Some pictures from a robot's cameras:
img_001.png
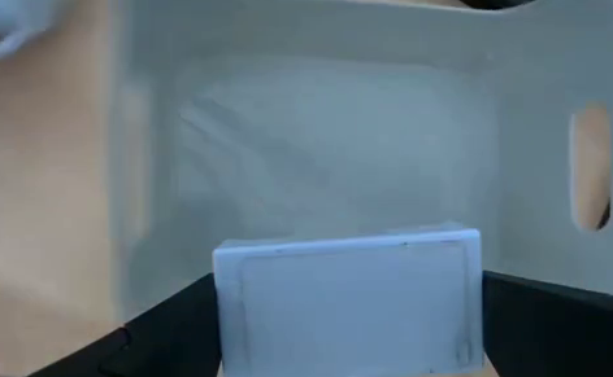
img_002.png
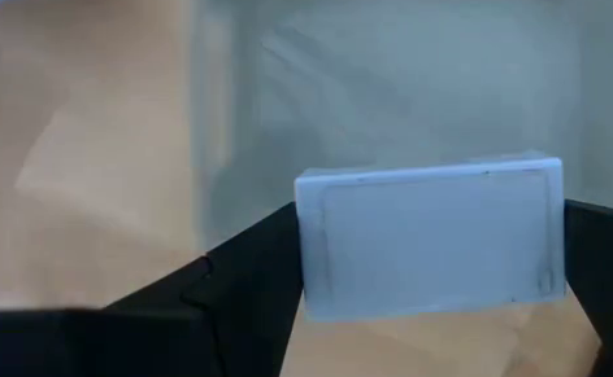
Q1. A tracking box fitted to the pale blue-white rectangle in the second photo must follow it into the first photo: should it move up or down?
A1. down

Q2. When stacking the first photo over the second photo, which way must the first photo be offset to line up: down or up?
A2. up

